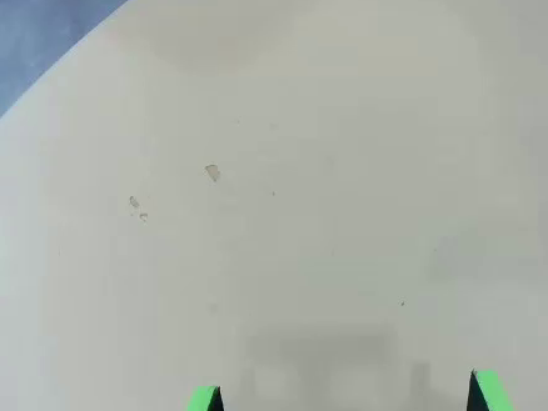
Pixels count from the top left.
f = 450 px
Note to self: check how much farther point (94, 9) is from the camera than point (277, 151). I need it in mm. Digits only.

1301

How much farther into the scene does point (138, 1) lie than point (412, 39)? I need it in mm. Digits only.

71

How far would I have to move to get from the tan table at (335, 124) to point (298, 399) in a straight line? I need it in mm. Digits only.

161

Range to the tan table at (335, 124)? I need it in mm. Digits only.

267

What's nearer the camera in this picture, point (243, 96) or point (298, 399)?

point (298, 399)

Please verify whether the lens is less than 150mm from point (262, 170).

No

